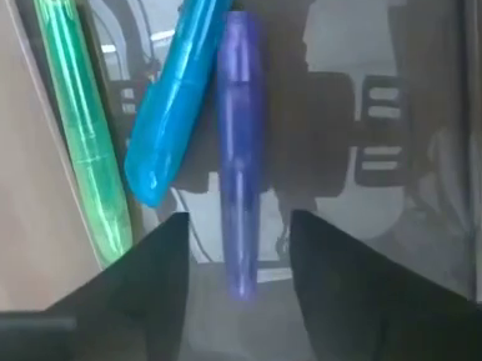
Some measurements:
- In OpenGL-style texture coordinates with v = 0 at the bottom of the image, which has the greater v, the blue marker at x=182, y=69 or the purple marker at x=239, y=144?
- the blue marker
- In the camera's view, should the gripper head right or left to get from the green marker at x=79, y=131 to the blue marker at x=182, y=69?
- right
- Should I advise someone starting from the purple marker at x=239, y=144 to search to the left in the image for the green marker at x=79, y=131?
- yes
